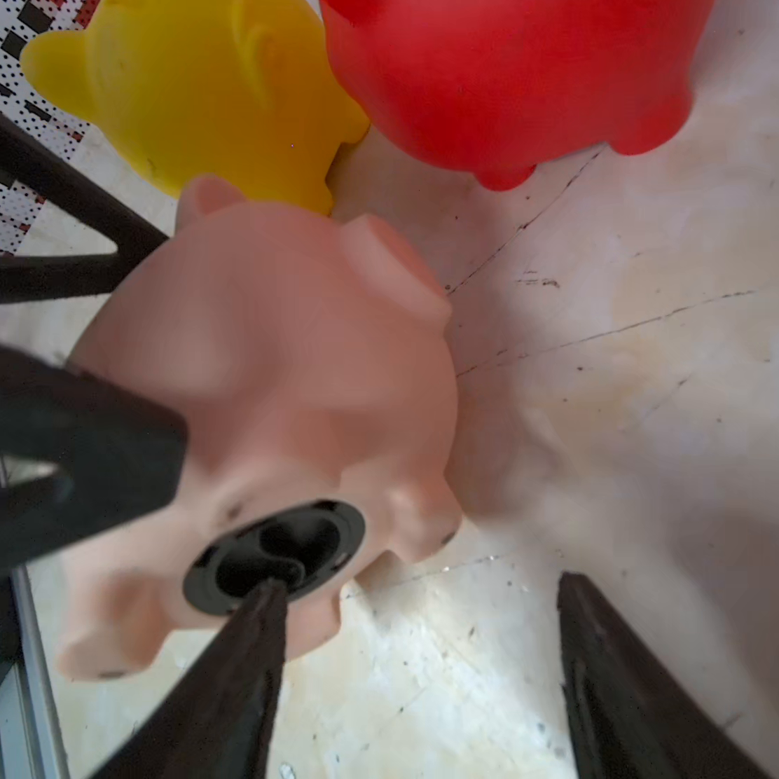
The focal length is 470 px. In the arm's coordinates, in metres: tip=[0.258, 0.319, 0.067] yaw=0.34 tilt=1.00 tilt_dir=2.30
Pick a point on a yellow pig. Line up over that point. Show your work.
Yellow pig: at (198, 73)
Going straight down, the gripper lands at: (514, 608)
Offset right in the picture ≈ -0.078 m
Offset up in the picture ≈ 0.167 m
Picture right, in the arm's axes = (cos(yaw), sin(yaw)) = (cos(0.34), sin(0.34)) = (0.943, 0.333)
Picture up, in the arm's axes = (-sin(yaw), cos(yaw)) = (-0.333, 0.943)
Move = offset right * picture right + offset up * picture up = -0.078 * (0.943, 0.333) + 0.167 * (-0.333, 0.943) = (-0.129, 0.132) m
Goal = tip + move = (0.258, 0.319) + (-0.129, 0.132) = (0.129, 0.451) m
Length of the move = sqrt((-0.129)^2 + 0.132^2) = 0.185 m
Lined up before moving (within 0.02 m)? 0.185 >= 0.02, so no
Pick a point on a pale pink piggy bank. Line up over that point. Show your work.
Pale pink piggy bank: at (273, 325)
Going straight down, the gripper lands at: (514, 608)
Offset right in the picture ≈ -0.016 m
Offset up in the picture ≈ 0.051 m
Picture right, in the arm's axes = (cos(yaw), sin(yaw)) = (cos(0.34), sin(0.34)) = (0.943, 0.333)
Picture up, in the arm's axes = (-sin(yaw), cos(yaw)) = (-0.333, 0.943)
Move = offset right * picture right + offset up * picture up = -0.016 * (0.943, 0.333) + 0.051 * (-0.333, 0.943) = (-0.032, 0.043) m
Goal = tip + move = (0.258, 0.319) + (-0.032, 0.043) = (0.226, 0.362) m
Length of the move = sqrt((-0.032)^2 + 0.043^2) = 0.054 m
Lined up before moving (within 0.02 m)? 0.054 >= 0.02, so no
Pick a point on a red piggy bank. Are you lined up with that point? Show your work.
Red piggy bank: at (511, 50)
Going straight down, the gripper lands at: (514, 608)
Offset right in the picture ≈ 0.034 m
Offset up in the picture ≈ 0.120 m
Picture right, in the arm's axes = (cos(yaw), sin(yaw)) = (cos(0.34), sin(0.34)) = (0.943, 0.333)
Picture up, in the arm's axes = (-sin(yaw), cos(yaw)) = (-0.333, 0.943)
Move = offset right * picture right + offset up * picture up = 0.034 * (0.943, 0.333) + 0.120 * (-0.333, 0.943) = (-0.008, 0.124) m
Goal = tip + move = (0.258, 0.319) + (-0.008, 0.124) = (0.250, 0.443) m
Length of the move = sqrt((-0.008)^2 + 0.124^2) = 0.124 m
Lined up (within 0.02 m)? 0.124 >= 0.02, so no
